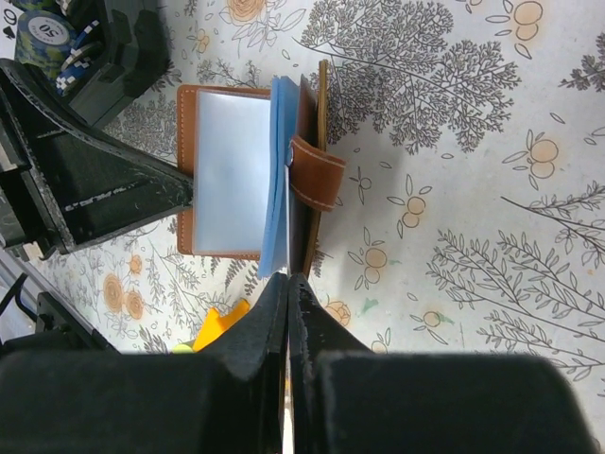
Query: What distance separates the spot at pixel (266, 55) from the camera?
(A) 580 mm (B) 268 mm (C) 1258 mm
Result: (B) 268 mm
Query: Which object lies further away from the lens, the spot at pixel (471, 359) or the spot at pixel (50, 99)?
(A) the spot at pixel (471, 359) (B) the spot at pixel (50, 99)
Result: (B) the spot at pixel (50, 99)
Query: Is the spot at pixel (169, 249) at a shallower depth than the spot at pixel (371, 257)?
(A) No (B) Yes
Result: (A) No
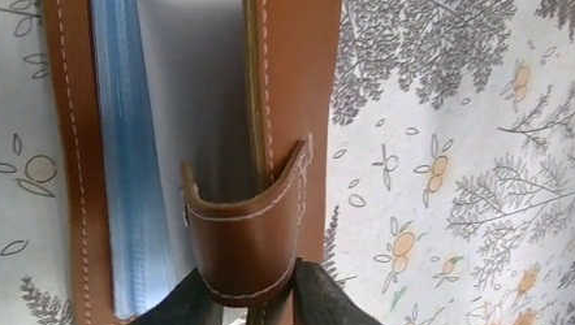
Query: What distance separates the spot at pixel (485, 66) from the camera?
(A) 103 mm (B) 157 mm (C) 367 mm (D) 240 mm
Result: (D) 240 mm
Query: Which object lies further away from the lens, the spot at pixel (147, 259) or the spot at pixel (234, 273)?
(A) the spot at pixel (234, 273) (B) the spot at pixel (147, 259)
Result: (B) the spot at pixel (147, 259)
Query: Is the spot at pixel (145, 13) at a shallower depth than the spot at pixel (379, 11)?
(A) No (B) Yes
Result: (B) Yes
